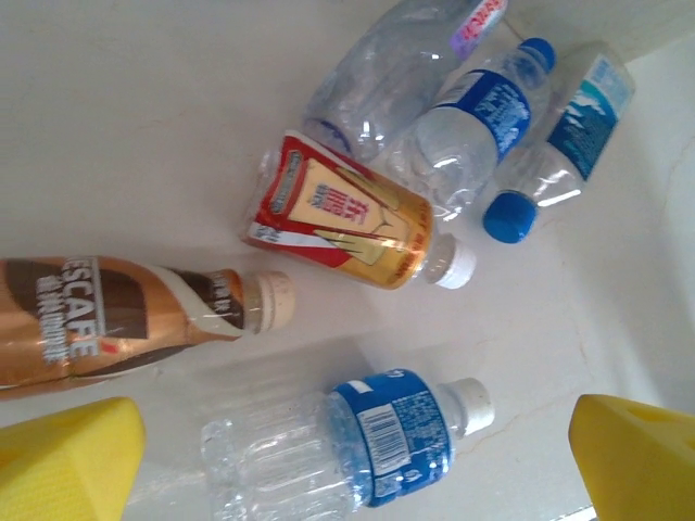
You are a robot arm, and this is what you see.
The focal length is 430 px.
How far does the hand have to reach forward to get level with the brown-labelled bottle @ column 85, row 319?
7.1cm
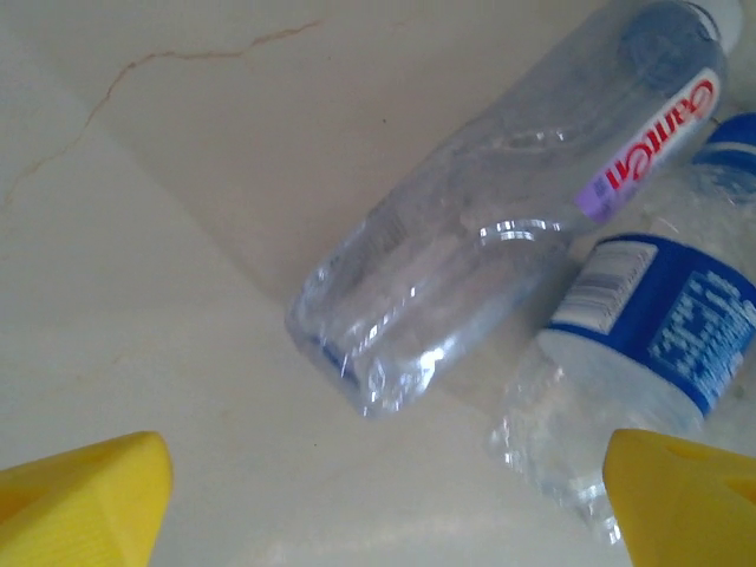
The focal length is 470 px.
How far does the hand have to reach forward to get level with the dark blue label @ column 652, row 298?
5.3cm
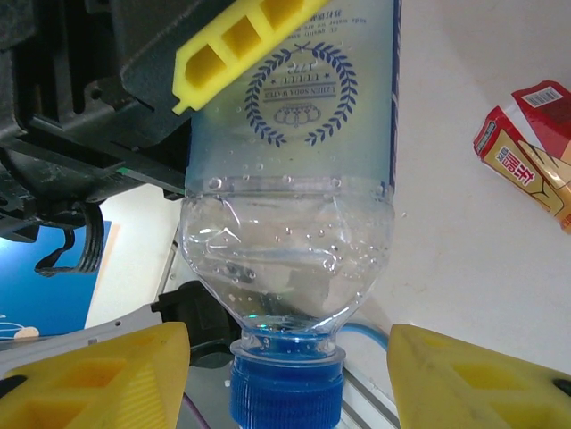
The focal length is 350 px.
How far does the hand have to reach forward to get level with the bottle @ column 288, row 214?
1.0cm
